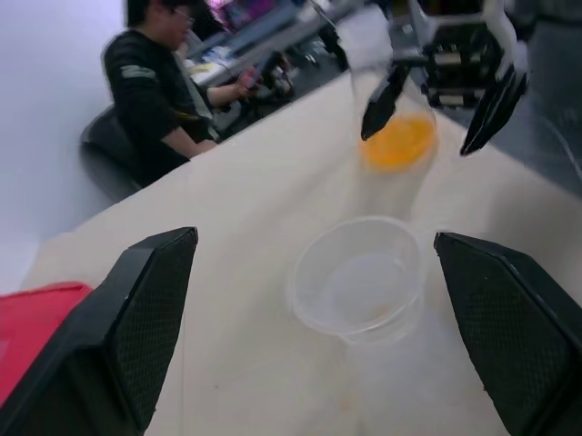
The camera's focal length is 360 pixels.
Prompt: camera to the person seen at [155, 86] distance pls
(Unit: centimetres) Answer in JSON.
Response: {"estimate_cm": 93.6}

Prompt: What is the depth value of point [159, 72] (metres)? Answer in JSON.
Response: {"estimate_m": 1.043}

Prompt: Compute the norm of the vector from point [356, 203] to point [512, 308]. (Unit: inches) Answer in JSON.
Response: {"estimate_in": 13.8}

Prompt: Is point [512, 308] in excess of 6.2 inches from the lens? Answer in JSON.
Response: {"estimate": false}

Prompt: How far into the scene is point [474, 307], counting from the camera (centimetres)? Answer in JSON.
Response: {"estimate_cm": 8.1}

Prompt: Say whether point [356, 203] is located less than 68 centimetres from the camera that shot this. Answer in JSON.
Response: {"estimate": true}

